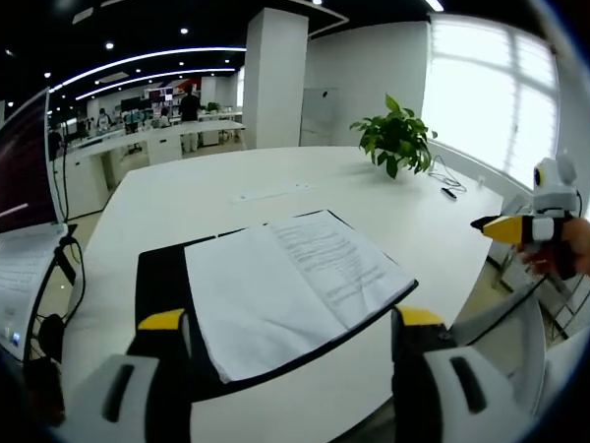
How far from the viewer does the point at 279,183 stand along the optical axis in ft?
2.35

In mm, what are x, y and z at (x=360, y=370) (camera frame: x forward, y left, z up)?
(214, -88, -199)

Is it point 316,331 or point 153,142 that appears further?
point 153,142

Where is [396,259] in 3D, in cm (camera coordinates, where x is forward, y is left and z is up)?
(41.3, -22.5, -8.4)

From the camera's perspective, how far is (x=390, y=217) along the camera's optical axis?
0.57 m

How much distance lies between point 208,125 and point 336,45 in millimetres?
2601

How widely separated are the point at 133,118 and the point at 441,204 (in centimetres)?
599.0

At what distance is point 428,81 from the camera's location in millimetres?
1672

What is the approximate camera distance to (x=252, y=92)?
8.177 feet

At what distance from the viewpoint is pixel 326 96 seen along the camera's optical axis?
2.96 m

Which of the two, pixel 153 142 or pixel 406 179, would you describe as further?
pixel 153 142

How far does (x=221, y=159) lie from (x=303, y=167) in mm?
406

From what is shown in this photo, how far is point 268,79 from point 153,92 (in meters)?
3.13

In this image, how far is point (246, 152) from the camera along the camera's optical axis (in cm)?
108.5

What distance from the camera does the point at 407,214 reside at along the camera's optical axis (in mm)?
600

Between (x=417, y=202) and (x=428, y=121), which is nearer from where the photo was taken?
(x=417, y=202)

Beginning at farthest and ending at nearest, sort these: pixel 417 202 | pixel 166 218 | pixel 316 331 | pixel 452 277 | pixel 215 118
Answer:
pixel 215 118, pixel 417 202, pixel 166 218, pixel 452 277, pixel 316 331

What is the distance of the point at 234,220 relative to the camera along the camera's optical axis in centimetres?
49.7

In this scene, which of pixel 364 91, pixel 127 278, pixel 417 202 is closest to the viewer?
pixel 127 278

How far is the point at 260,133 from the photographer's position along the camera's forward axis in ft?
8.87

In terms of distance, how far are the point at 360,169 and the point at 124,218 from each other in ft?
3.25

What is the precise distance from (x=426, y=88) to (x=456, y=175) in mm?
1337

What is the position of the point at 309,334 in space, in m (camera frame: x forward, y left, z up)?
(0.255, -0.020, -0.155)
